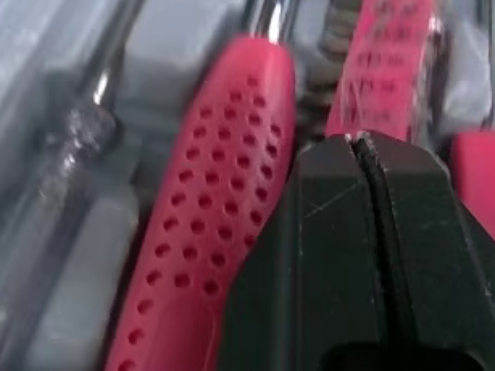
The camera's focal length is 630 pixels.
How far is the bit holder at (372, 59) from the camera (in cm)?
13.7
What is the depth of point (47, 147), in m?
0.12
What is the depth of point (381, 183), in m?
0.07
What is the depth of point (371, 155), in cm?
8.7
